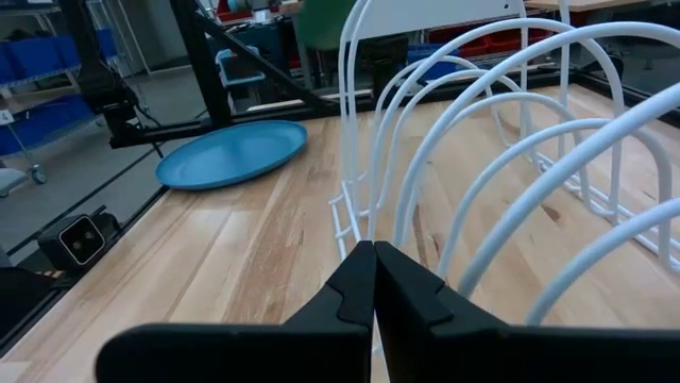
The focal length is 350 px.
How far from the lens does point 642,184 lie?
1.178 feet

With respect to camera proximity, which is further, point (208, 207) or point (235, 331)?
point (208, 207)

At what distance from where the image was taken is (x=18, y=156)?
10.637 ft

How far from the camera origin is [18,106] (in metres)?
3.384

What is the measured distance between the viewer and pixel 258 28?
2.347m

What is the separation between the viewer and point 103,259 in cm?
39.8

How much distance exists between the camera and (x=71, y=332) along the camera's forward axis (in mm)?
306

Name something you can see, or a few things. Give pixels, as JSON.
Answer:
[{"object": "rack", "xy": [478, 118]}]

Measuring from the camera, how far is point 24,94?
361.7cm

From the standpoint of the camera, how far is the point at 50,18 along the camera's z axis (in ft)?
11.722

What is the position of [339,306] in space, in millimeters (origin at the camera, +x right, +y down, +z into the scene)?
(0, 21, 63)

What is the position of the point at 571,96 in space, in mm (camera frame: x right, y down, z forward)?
(409, -173, 610)

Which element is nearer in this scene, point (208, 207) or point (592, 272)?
point (592, 272)

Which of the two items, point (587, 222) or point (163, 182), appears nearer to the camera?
point (587, 222)

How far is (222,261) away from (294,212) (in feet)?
0.336

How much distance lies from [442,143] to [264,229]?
296 millimetres

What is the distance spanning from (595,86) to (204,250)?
0.703 metres

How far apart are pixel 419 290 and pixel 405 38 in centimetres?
66.6
